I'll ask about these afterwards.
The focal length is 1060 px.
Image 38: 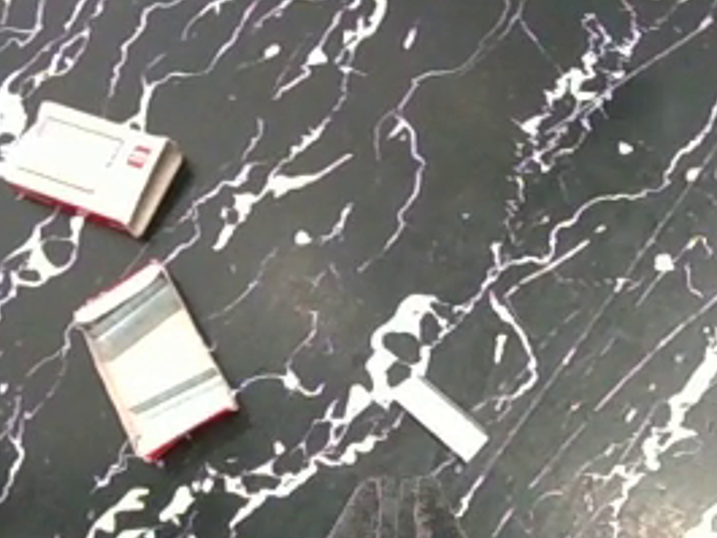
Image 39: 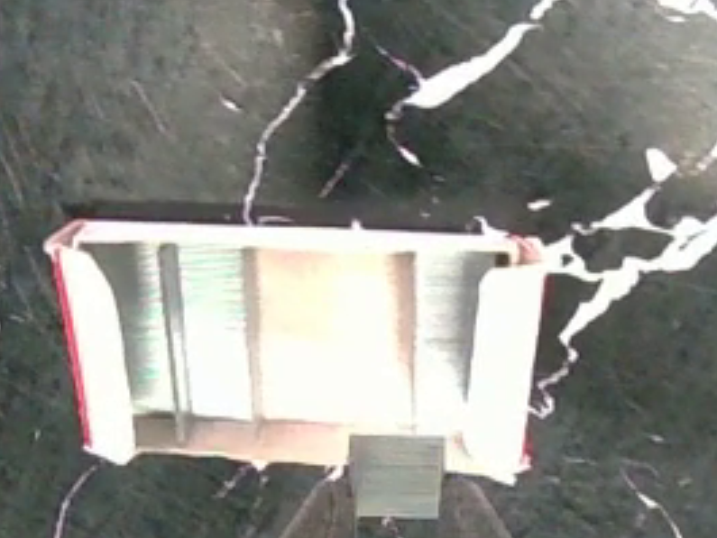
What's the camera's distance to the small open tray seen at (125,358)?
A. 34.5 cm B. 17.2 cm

B

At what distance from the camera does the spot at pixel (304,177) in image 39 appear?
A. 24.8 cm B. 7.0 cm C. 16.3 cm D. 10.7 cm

C

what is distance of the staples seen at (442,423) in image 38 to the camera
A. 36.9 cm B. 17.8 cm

A

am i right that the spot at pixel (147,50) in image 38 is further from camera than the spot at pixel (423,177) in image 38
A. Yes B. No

A

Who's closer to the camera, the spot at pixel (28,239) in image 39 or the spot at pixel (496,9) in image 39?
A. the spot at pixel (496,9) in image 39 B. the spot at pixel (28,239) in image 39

A

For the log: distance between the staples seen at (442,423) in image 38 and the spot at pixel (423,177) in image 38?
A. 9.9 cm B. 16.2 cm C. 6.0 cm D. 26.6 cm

A

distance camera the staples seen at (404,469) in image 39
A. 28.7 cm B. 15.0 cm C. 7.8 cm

B

